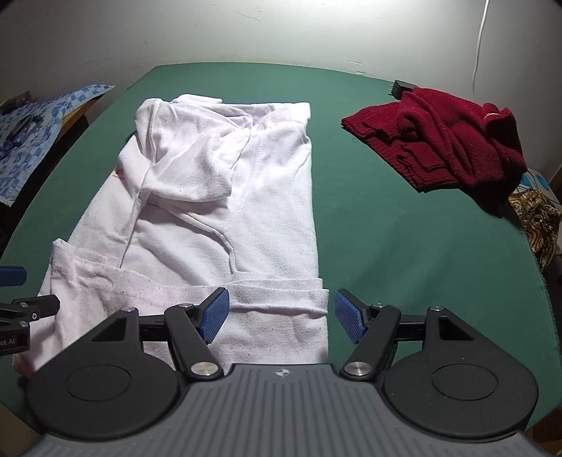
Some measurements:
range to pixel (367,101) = 49 cm
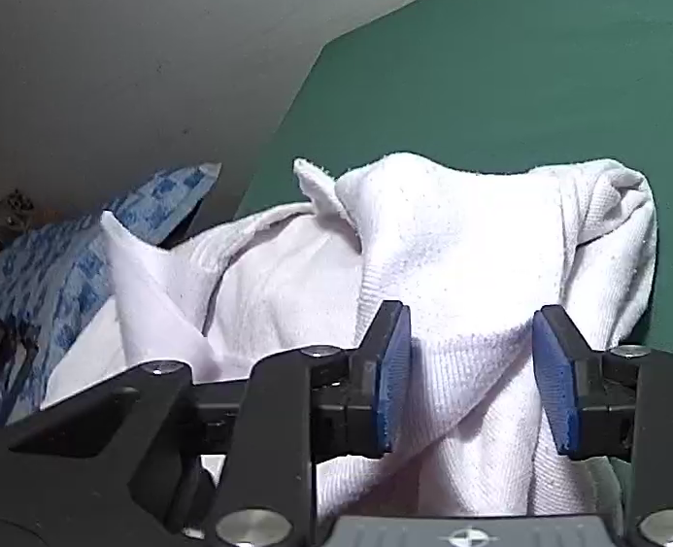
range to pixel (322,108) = 45 cm
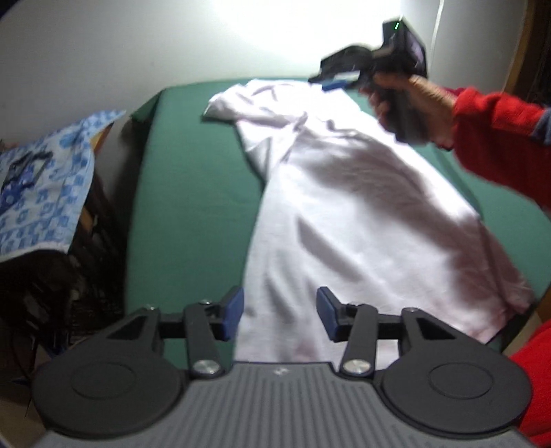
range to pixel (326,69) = 30 cm
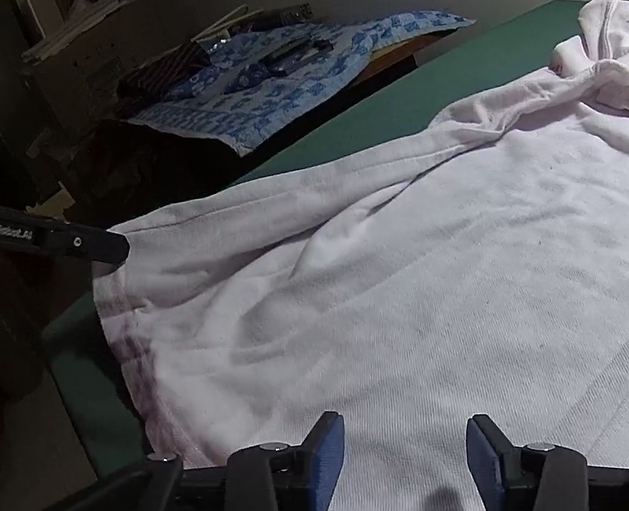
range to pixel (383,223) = 30 cm
